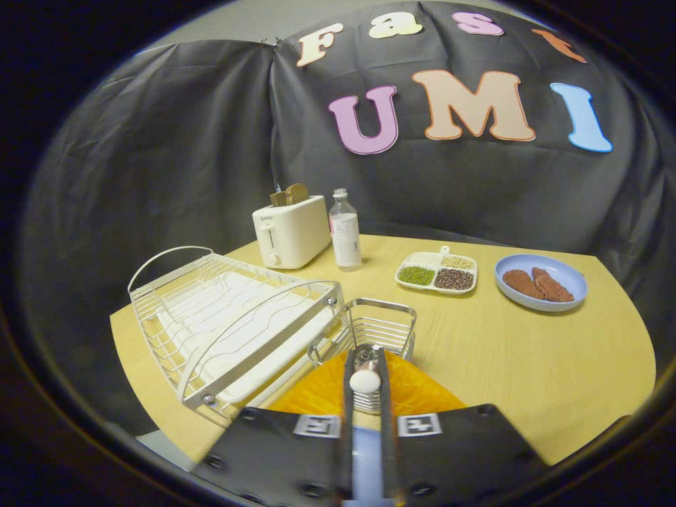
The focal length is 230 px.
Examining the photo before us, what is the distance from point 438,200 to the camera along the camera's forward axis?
2.187 feet

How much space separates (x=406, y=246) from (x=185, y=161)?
35.31 inches

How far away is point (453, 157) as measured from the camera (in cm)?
58.0

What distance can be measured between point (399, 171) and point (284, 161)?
0.538 m

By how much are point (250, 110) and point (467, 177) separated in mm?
964

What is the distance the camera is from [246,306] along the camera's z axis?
0.395 metres

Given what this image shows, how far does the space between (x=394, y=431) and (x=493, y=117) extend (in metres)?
0.778

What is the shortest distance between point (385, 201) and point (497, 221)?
1.253ft

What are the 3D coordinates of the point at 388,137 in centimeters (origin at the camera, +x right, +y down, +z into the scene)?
(15.2, -44.2, 66.8)

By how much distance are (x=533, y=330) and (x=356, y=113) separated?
2.832 feet

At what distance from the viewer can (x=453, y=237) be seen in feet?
2.253

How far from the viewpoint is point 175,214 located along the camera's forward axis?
733mm

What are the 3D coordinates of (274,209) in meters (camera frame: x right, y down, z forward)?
(-0.156, -0.122, 0.542)

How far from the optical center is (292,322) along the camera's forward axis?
0.784ft

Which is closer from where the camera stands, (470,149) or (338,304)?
(338,304)

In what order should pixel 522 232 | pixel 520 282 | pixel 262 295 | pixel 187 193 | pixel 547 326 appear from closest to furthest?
pixel 547 326
pixel 520 282
pixel 262 295
pixel 522 232
pixel 187 193

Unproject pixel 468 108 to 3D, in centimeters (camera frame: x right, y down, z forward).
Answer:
(36.2, -50.5, 47.4)

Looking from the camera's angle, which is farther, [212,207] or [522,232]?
[212,207]

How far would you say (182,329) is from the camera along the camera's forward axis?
1.129 ft

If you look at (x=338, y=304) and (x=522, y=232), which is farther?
(x=522, y=232)

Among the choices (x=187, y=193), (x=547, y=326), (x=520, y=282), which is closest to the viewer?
(x=547, y=326)

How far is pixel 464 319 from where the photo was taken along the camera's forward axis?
11.42 inches

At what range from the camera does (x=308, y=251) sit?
1.936 ft
